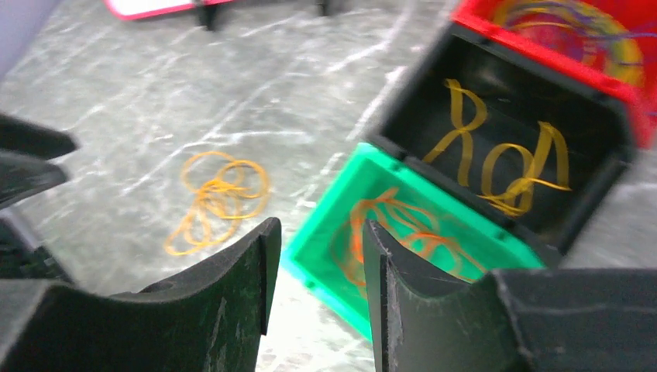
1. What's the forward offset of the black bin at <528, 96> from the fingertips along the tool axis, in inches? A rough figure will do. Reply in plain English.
To be level with the black bin at <528, 96>, the gripper must still advance 6 inches.
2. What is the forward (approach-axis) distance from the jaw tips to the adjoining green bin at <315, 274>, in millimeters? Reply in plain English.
In the gripper's forward direction, the gap from the tips to the adjoining green bin at <315, 274> measures 38 millimeters.
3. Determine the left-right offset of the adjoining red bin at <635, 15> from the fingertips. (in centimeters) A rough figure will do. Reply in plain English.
The side-to-side move that centers the gripper on the adjoining red bin at <635, 15> is 26 centimeters to the right.
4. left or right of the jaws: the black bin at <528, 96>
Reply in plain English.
Aligning the TCP with the black bin at <528, 96> requires a shift to the right.
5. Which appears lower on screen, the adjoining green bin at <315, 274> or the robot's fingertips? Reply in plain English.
The adjoining green bin at <315, 274> is lower in the picture.
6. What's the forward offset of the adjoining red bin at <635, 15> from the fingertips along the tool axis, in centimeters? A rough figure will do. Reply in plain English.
Moving straight along its axis, the tool tip reaches the level of the adjoining red bin at <635, 15> after 22 centimeters.
